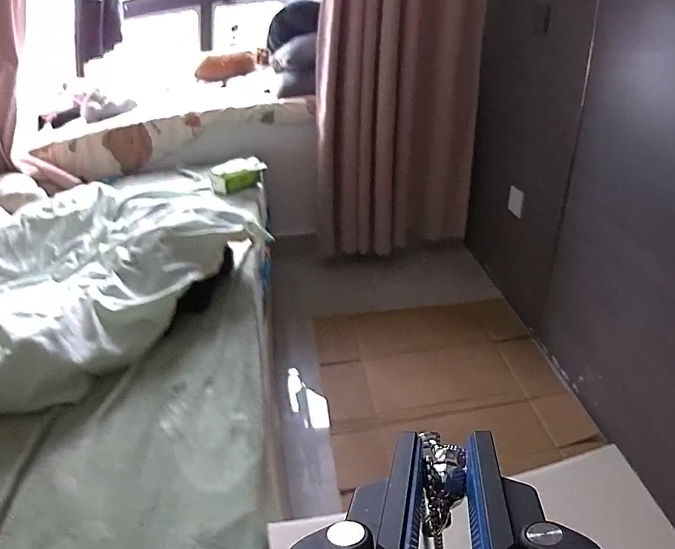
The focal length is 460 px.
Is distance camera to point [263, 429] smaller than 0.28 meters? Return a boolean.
false
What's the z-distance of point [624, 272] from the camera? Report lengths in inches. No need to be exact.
~35 inches
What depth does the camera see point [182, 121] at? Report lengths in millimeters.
~1604 millimeters
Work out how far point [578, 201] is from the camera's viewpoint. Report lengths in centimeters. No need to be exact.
~107 centimeters
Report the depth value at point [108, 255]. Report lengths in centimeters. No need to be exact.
~86 centimeters
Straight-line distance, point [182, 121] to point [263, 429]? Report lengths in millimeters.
~1358 millimeters
